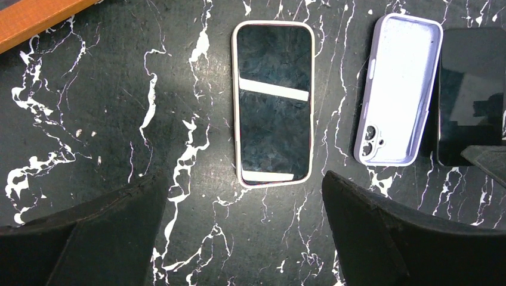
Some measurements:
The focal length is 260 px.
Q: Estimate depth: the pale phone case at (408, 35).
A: 0.260 metres
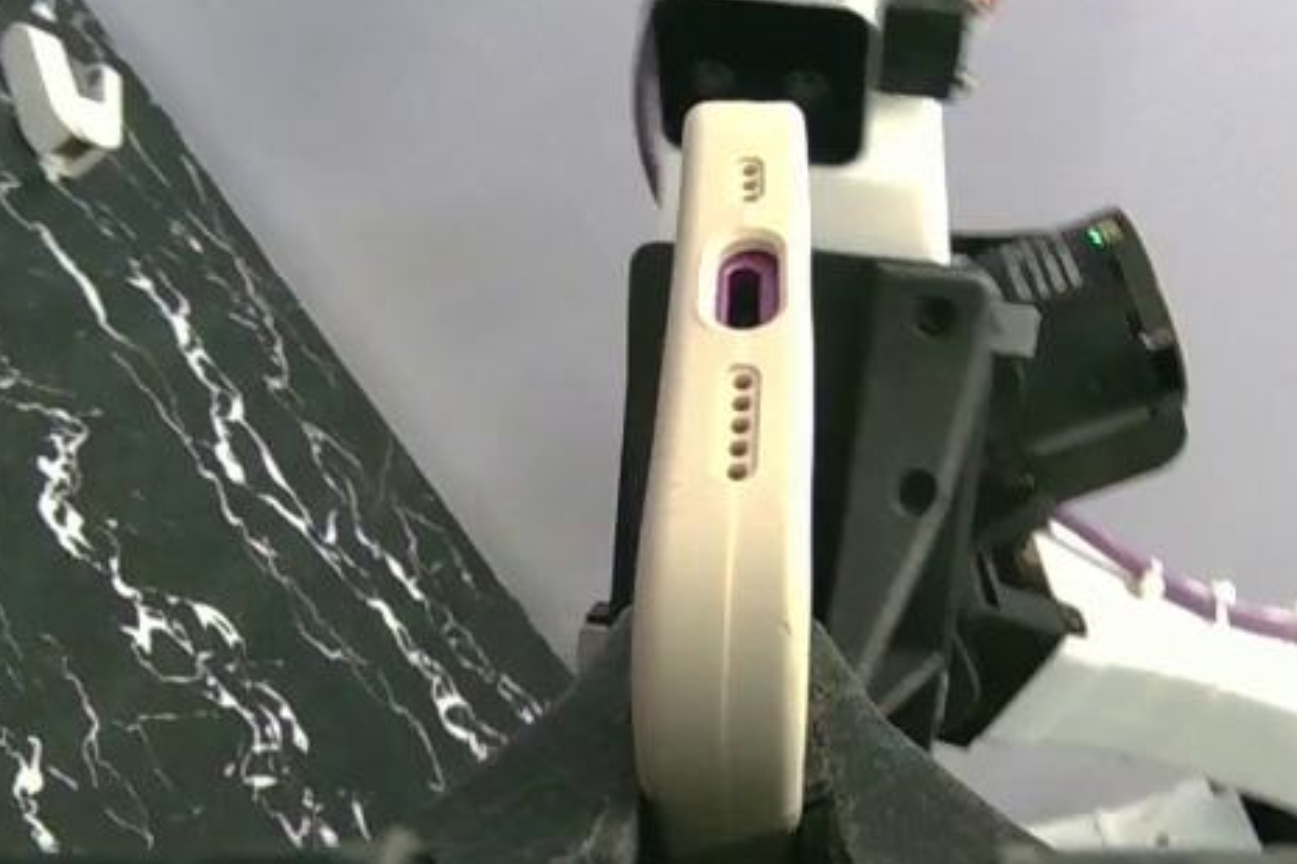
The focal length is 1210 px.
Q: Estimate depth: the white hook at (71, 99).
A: 0.541 metres
